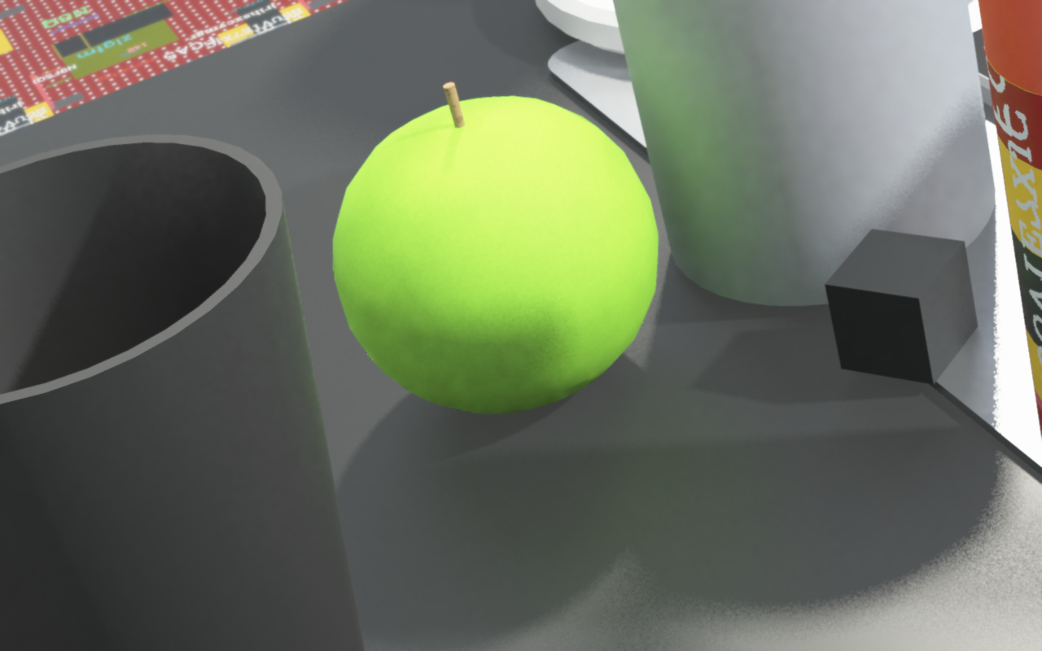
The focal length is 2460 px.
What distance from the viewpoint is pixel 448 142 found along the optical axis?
541mm

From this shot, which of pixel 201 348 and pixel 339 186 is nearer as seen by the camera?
pixel 201 348

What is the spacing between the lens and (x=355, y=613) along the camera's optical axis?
1.607 feet

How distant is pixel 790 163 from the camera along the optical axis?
55.4 centimetres

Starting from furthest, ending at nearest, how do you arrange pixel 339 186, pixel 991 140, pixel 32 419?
1. pixel 339 186
2. pixel 991 140
3. pixel 32 419

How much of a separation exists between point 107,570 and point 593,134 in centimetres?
17.1

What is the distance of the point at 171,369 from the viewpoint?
1.365 ft

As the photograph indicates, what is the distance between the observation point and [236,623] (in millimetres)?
451

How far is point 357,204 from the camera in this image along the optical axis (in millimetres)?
547

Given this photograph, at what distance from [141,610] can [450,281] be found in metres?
0.119

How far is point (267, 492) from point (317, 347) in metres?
0.173

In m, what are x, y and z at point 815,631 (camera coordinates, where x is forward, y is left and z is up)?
(0.483, -0.058, -0.060)

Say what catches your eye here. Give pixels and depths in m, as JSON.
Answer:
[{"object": "block", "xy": [902, 305], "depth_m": 0.529}]

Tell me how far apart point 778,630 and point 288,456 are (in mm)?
107

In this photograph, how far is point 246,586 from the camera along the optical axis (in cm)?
44.9

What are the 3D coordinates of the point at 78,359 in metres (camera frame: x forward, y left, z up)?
(0.499, 0.090, -0.007)

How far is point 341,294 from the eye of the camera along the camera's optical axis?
0.554 m

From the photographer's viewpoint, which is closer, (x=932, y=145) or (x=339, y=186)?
(x=932, y=145)
